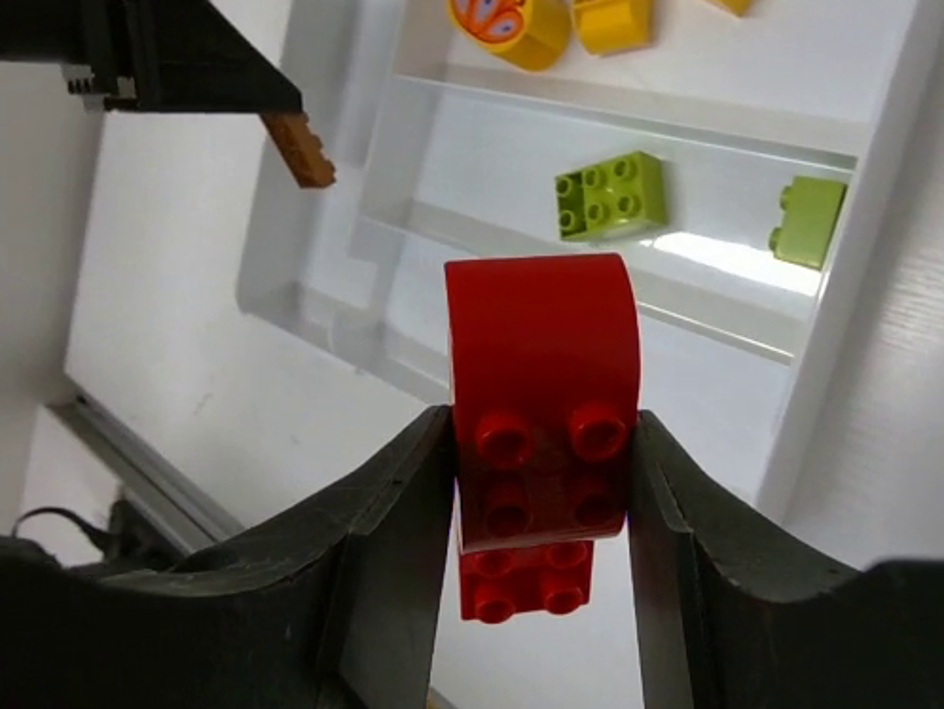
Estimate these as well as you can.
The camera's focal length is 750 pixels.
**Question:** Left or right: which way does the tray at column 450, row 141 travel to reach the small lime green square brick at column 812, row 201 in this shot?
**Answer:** right

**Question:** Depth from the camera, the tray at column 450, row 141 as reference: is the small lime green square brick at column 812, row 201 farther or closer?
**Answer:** closer

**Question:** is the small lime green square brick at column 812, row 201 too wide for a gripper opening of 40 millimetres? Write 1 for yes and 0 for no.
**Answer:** 0

